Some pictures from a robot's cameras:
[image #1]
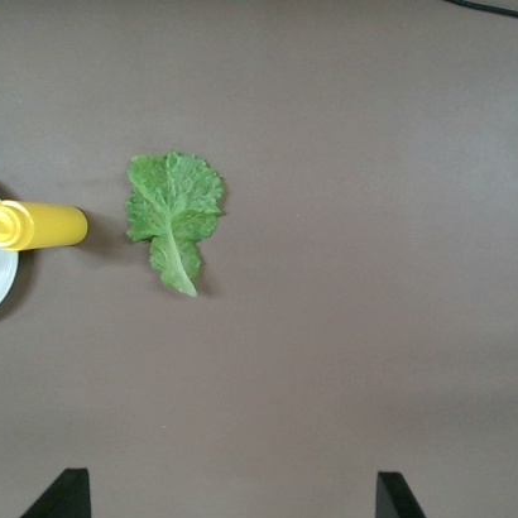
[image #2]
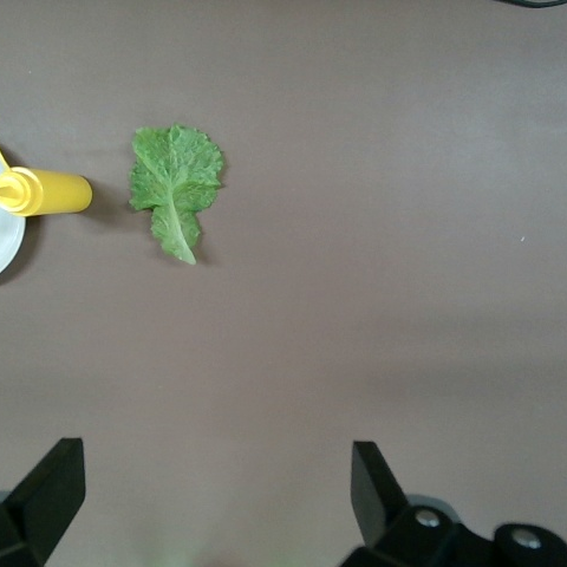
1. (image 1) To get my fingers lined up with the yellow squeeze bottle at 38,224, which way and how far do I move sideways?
21.1cm left
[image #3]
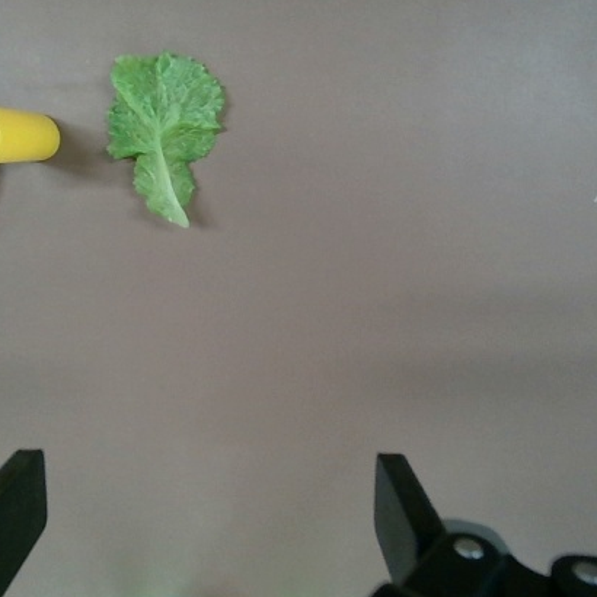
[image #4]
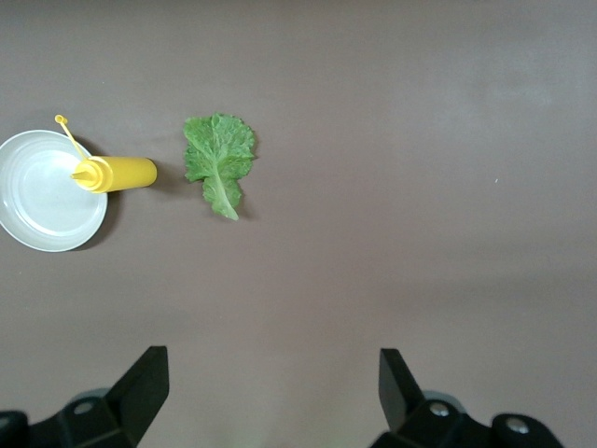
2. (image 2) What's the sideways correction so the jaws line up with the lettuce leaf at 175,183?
7.9cm left
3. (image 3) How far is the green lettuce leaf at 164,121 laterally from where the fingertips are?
7.0cm left
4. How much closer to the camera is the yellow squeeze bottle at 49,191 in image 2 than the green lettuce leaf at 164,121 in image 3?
8.2cm
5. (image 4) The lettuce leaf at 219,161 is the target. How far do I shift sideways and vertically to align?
11.3cm left and 11.2cm up
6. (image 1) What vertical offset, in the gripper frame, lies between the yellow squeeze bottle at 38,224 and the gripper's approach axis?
10.2cm up
